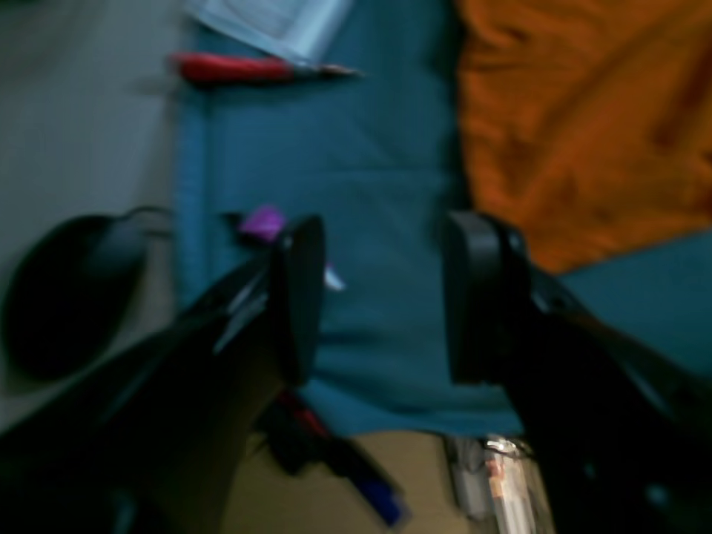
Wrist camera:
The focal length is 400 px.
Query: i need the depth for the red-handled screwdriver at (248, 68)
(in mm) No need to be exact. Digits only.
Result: 311
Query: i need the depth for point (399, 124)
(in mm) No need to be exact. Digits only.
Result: 310
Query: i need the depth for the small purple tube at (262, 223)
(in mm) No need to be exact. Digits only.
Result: 288
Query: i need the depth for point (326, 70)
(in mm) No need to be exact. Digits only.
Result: 318
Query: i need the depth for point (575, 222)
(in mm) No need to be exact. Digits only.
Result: 285
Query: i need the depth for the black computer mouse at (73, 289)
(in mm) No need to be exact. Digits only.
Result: 275
